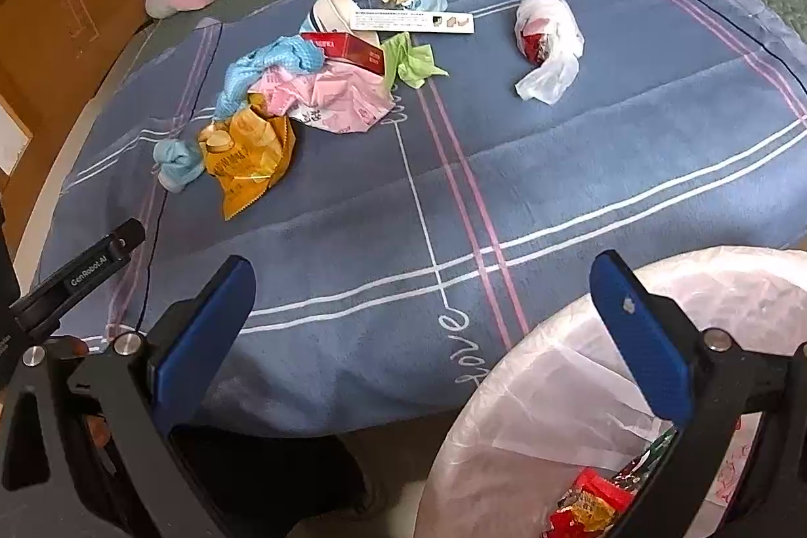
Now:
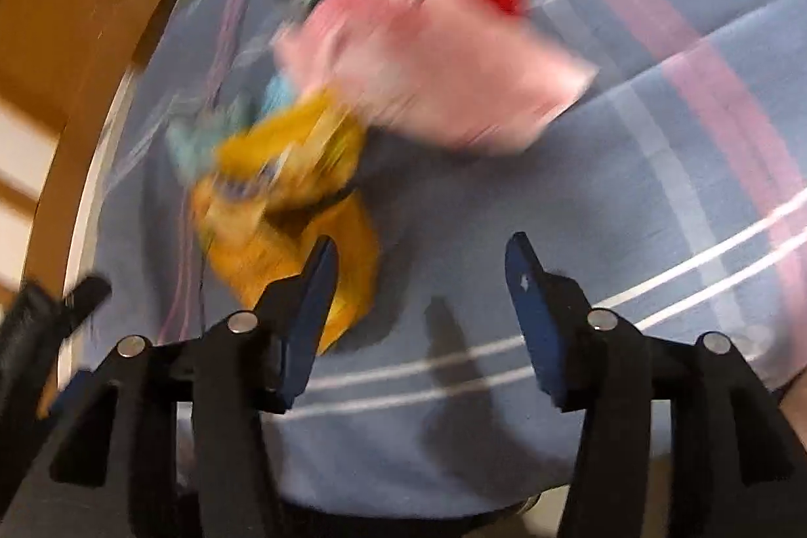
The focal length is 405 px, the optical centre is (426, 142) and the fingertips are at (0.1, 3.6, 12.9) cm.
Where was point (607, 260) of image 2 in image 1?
[379, 263]
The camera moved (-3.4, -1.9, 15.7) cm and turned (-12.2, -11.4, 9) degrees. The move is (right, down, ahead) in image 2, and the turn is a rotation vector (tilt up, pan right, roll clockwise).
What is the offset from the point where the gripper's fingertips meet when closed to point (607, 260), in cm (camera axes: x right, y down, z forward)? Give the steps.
Same point in image 1: (379, 263)
Lens distortion: too large to triangulate
Depth by eye ≈ 13.7 cm
Right of the camera ≈ 6.8 cm
Down from the camera ≈ 4.5 cm
Offset = (right, down, depth) − fingertips = (6.8, 4.5, 13.7) − (0.1, 3.6, 12.9) = (6.7, 0.9, 0.8) cm
Would closing now pinch that exact spot? no
